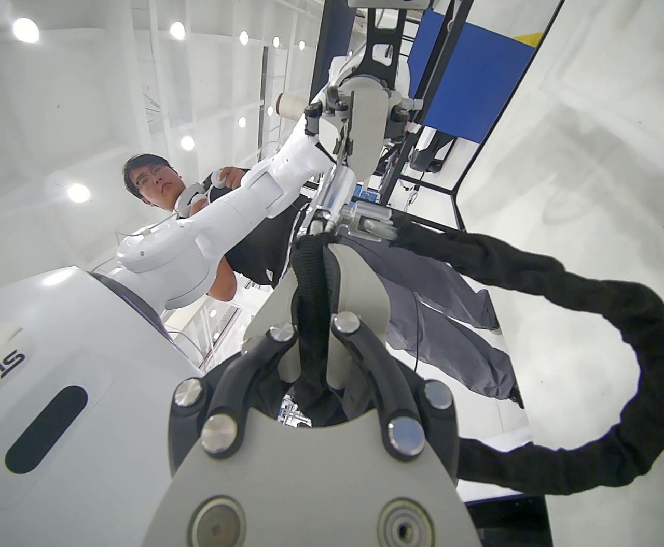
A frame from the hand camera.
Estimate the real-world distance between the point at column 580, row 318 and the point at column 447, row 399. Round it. 0.27 m
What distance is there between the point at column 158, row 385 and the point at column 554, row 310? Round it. 0.42 m
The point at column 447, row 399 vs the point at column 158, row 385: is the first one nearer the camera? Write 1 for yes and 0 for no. 1
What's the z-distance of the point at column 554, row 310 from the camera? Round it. 0.26 m
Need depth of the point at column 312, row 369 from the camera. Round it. 0.10 m
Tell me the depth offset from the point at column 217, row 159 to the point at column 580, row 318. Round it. -3.61 m
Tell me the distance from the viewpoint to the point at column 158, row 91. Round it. 2.58 m
